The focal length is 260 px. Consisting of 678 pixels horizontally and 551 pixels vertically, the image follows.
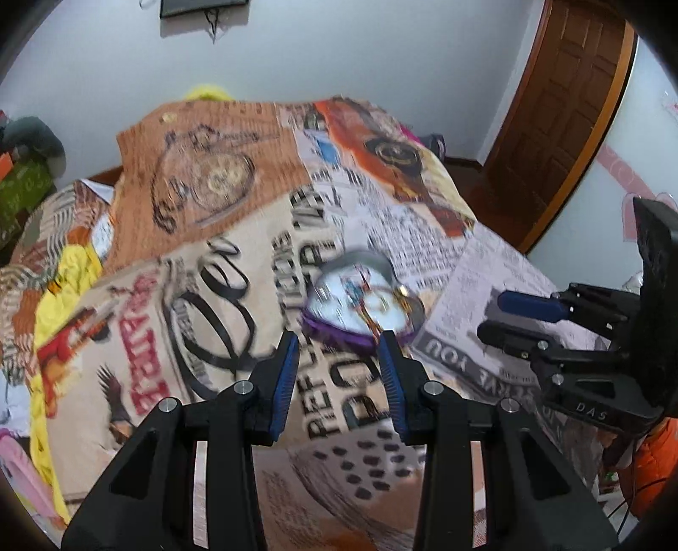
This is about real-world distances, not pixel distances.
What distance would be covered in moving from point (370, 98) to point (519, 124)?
1192mm

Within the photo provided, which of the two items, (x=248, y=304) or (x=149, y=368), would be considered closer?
(x=149, y=368)

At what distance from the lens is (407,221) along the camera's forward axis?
328 millimetres

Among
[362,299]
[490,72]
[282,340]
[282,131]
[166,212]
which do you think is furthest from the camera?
[490,72]

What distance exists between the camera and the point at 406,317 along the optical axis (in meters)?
0.216

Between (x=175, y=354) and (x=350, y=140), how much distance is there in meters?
0.609

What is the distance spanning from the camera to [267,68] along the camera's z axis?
934 millimetres

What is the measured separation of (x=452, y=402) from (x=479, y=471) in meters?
0.143

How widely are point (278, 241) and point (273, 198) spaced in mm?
137

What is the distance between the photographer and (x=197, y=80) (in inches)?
32.85

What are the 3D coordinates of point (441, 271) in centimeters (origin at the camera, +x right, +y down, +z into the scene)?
(11.9, -0.2, 28.9)

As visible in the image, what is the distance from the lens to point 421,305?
0.214 m

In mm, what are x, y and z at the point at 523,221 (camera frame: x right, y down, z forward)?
(1372, -386, 1570)

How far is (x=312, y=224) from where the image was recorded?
0.292 m

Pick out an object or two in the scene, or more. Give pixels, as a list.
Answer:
- wooden door (563,98)

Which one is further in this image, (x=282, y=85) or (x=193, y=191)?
(x=282, y=85)

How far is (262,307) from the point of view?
0.231 meters

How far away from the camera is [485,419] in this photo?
63mm
